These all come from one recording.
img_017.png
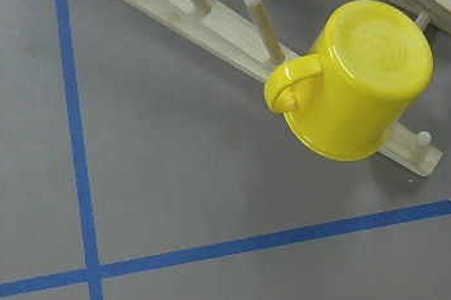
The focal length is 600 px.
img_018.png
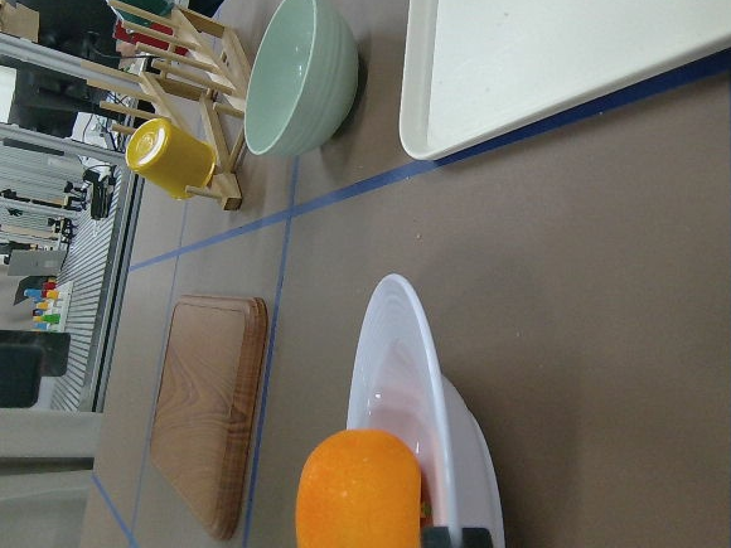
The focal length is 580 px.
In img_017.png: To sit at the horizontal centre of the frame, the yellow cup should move left.
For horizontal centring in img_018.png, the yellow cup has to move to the right.
